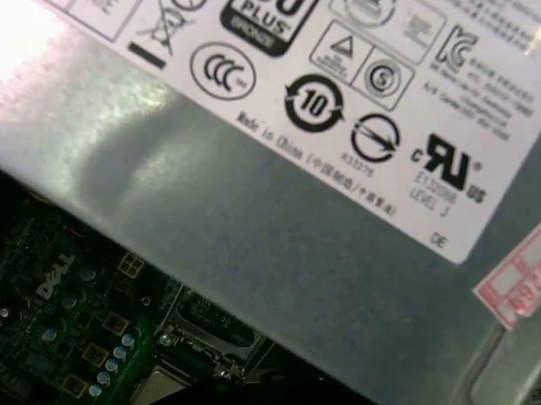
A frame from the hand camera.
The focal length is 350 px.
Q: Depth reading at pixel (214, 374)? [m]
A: 0.178
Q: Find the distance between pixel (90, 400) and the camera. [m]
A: 0.177
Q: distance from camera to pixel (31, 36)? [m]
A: 0.040
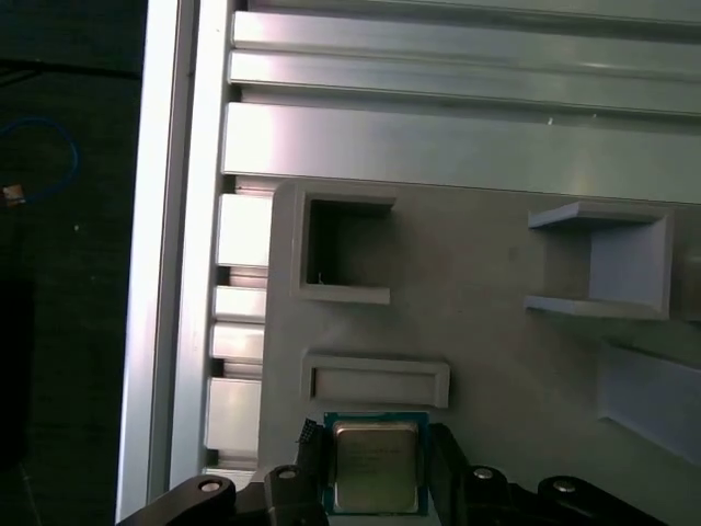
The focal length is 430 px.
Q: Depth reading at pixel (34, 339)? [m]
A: 1.018
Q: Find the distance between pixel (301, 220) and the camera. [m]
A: 0.141
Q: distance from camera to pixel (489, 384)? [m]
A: 0.181
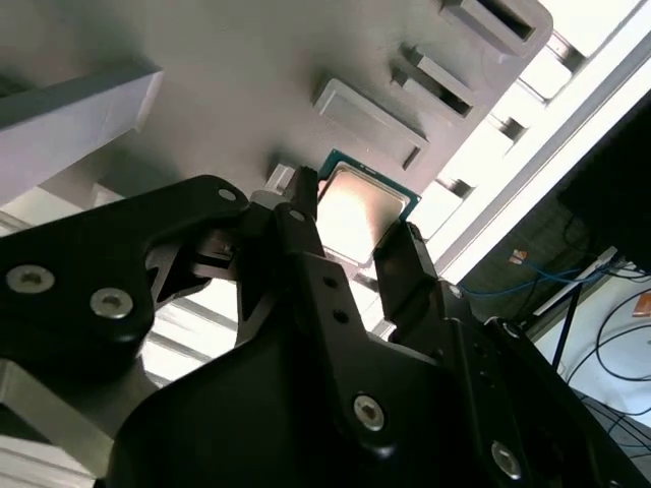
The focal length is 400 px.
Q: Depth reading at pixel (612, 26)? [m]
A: 0.183
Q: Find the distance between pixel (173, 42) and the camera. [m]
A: 0.180
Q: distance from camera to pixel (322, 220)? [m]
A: 0.147
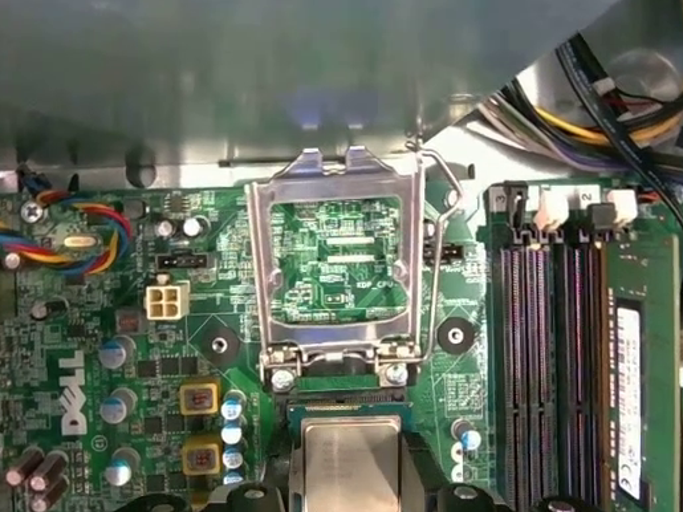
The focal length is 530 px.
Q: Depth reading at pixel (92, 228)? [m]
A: 0.160
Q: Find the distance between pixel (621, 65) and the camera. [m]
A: 0.185
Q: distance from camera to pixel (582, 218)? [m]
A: 0.162
